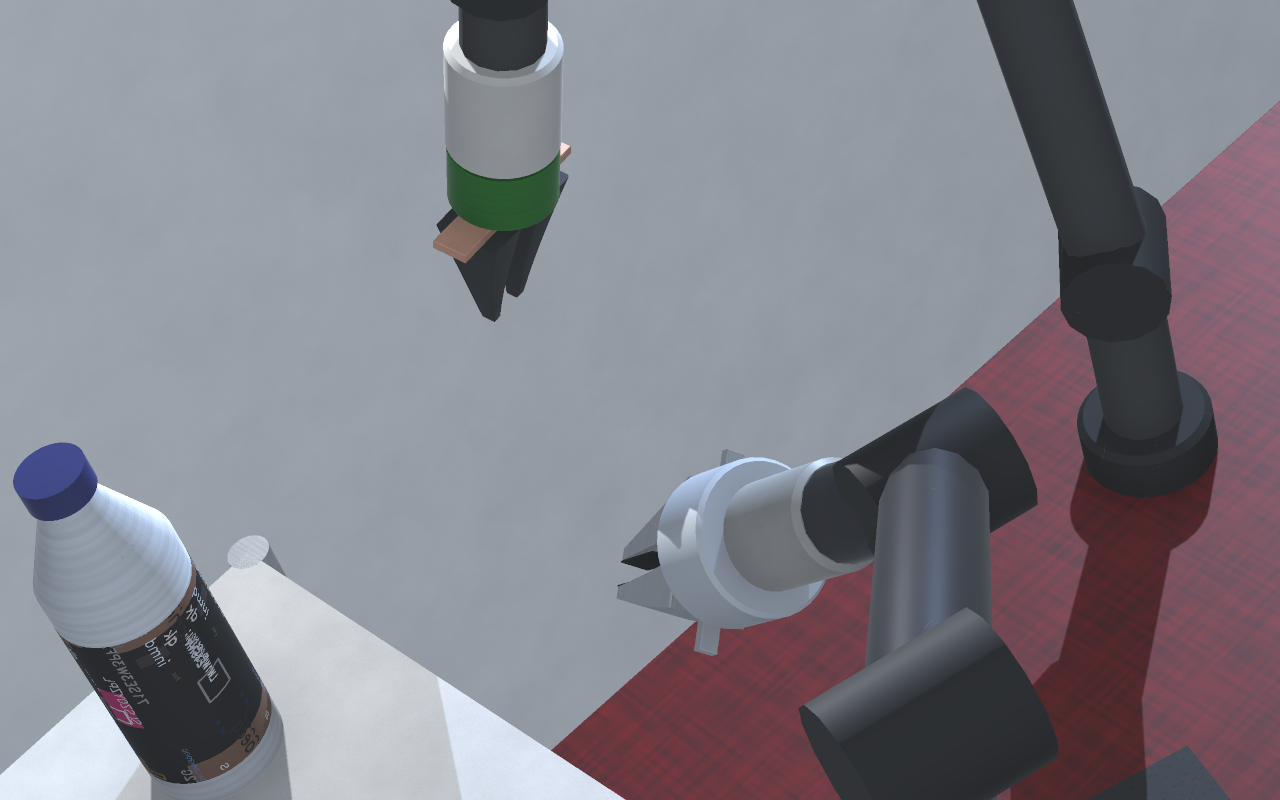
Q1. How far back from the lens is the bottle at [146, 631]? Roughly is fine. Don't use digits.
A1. one hundred eleven centimetres

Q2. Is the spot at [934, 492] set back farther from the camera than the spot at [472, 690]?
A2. no

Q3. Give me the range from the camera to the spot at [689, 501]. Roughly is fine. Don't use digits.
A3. one hundred thirty-three centimetres

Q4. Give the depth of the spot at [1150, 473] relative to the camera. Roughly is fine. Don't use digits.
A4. one hundred fifty-six centimetres

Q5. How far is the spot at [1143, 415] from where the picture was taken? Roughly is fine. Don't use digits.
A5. one hundred fifty-five centimetres

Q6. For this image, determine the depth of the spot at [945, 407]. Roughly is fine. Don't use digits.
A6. one hundred twenty-one centimetres

